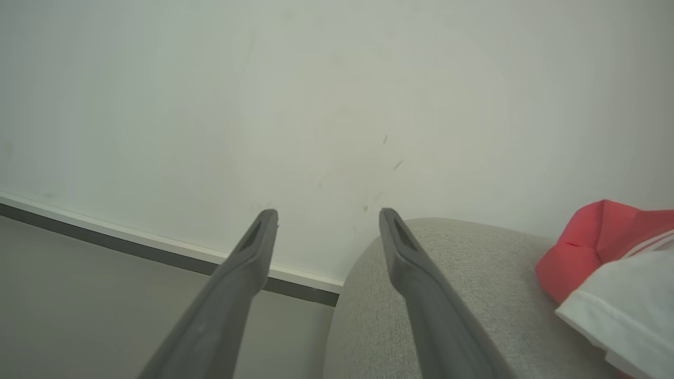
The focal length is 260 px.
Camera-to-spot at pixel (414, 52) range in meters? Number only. 0.348
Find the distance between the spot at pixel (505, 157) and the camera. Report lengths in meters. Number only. 0.393
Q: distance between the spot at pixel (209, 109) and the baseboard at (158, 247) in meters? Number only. 0.305
